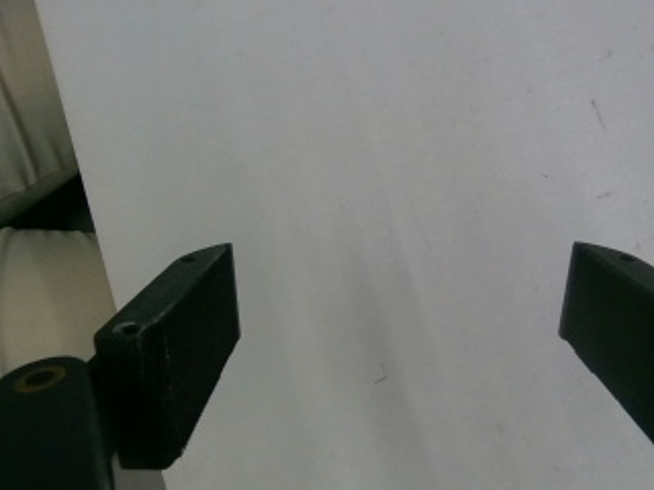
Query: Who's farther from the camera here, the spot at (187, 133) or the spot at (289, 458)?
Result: spot at (187, 133)
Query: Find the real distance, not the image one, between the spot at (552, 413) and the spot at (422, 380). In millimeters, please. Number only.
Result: 56
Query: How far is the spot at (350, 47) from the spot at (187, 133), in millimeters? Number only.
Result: 88
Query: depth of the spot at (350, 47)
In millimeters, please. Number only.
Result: 214
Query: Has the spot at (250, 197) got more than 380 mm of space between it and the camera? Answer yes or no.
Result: No.
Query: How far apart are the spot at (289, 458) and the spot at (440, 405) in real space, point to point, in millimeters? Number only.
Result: 67
